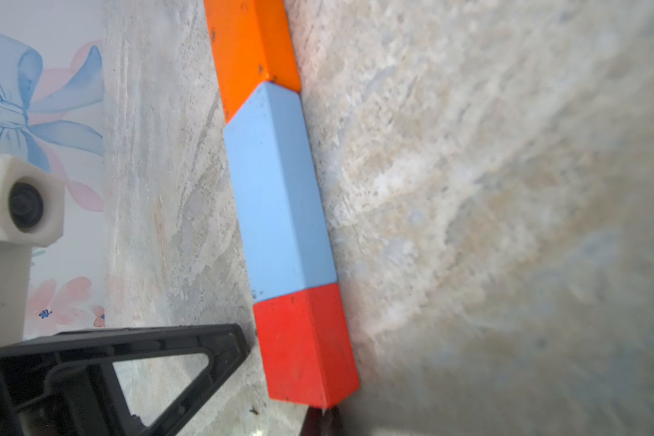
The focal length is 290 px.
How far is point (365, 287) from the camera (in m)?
0.085
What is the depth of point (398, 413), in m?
0.080
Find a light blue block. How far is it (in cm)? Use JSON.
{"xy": [285, 238], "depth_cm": 8.5}
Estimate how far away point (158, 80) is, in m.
0.189
